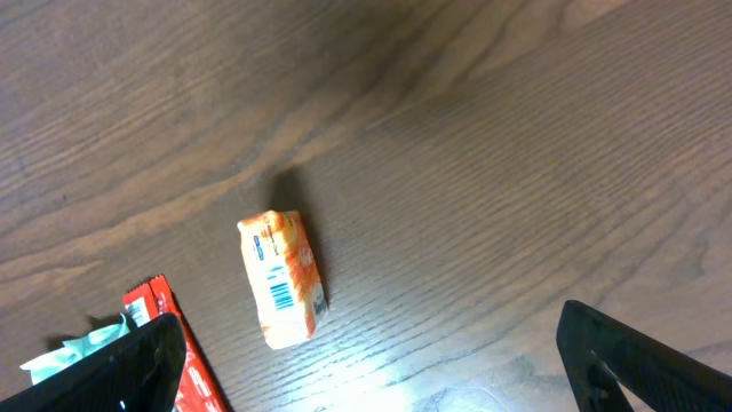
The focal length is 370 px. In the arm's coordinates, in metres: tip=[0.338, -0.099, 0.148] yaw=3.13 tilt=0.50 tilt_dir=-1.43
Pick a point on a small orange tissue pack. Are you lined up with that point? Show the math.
Small orange tissue pack: pixel (283, 274)
Where the gripper would land: (382, 270)
Gap right in the picture ≈ -0.053 m
Gap up in the picture ≈ 0.002 m
Picture right, in the arm's axes = (cos(yaw), sin(yaw)) = (cos(3.13), sin(3.13)) = (-1.000, 0.012)
Picture up, in the arm's axes = (-sin(yaw), cos(yaw)) = (-0.012, -1.000)
Move = gap right * picture right + gap up * picture up = -0.053 * (-1.000, 0.012) + 0.002 * (-0.012, -1.000) = (0.053, -0.003) m
Target = tip + move = (0.338, -0.099) + (0.053, -0.003) = (0.391, -0.102) m
Length of the move = sqrt(0.053^2 + (-0.003)^2) = 0.053 m
Lined up (within 0.02 m)? 0.053 >= 0.02, so no
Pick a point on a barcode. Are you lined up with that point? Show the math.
Barcode: pixel (135, 308)
Where the gripper would land: (382, 270)
Gap right in the picture ≈ -0.177 m
Gap up in the picture ≈ -0.030 m
Picture right, in the arm's axes = (cos(yaw), sin(yaw)) = (cos(3.13), sin(3.13)) = (-1.000, 0.012)
Picture up, in the arm's axes = (-sin(yaw), cos(yaw)) = (-0.012, -1.000)
Move = gap right * picture right + gap up * picture up = -0.177 * (-1.000, 0.012) + (-0.030) * (-0.012, -1.000) = (0.177, 0.028) m
Target = tip + move = (0.338, -0.099) + (0.177, 0.028) = (0.515, -0.071) m
Length of the move = sqrt(0.177^2 + 0.028^2) = 0.179 m
Lined up (within 0.02 m)? 0.179 >= 0.02, so no
